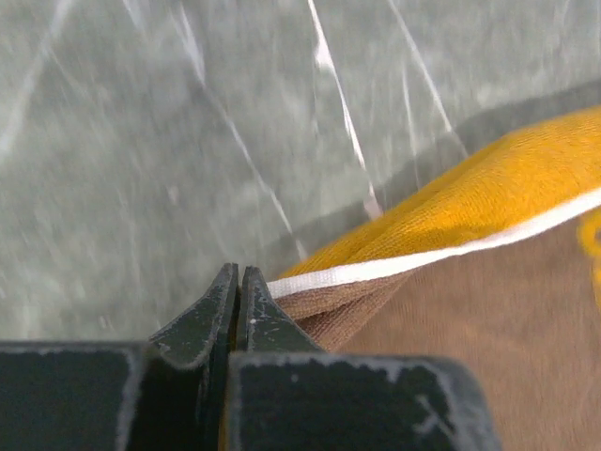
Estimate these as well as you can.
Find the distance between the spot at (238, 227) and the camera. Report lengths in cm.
16.8 cm.
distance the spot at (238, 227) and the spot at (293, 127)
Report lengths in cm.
5.0 cm.
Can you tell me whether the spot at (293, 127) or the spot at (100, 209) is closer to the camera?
The spot at (100, 209).
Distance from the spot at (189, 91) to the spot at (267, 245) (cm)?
7.2 cm.
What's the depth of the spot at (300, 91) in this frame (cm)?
18.0 cm.
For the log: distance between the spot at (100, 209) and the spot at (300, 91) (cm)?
9.8 cm.
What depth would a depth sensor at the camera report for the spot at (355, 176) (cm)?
18.7 cm.
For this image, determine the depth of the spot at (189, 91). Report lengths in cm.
16.5 cm.
